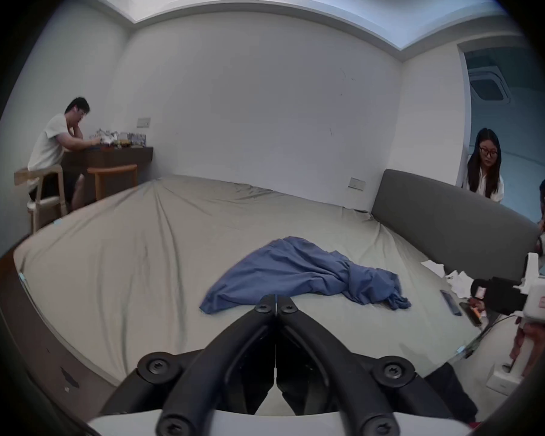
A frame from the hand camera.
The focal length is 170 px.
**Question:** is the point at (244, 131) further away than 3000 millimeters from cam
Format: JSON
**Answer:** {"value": false}

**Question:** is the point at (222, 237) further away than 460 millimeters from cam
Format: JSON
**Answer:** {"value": true}

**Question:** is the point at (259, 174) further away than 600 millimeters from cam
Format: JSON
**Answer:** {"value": true}

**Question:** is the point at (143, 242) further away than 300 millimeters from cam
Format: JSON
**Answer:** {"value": true}

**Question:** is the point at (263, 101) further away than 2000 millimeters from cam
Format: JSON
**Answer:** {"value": false}

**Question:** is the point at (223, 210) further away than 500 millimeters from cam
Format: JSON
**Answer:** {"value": true}

